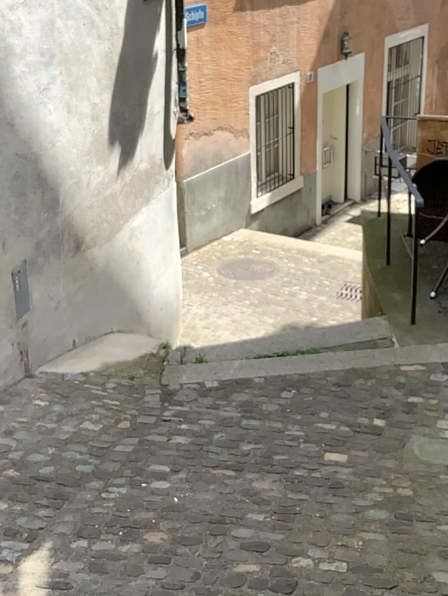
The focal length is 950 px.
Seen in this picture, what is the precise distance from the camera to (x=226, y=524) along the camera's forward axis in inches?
140

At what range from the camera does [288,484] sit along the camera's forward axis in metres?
3.91

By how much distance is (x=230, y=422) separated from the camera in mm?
4646

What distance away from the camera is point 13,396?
481 centimetres

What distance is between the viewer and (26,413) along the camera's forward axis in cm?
461

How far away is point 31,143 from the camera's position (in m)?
4.79
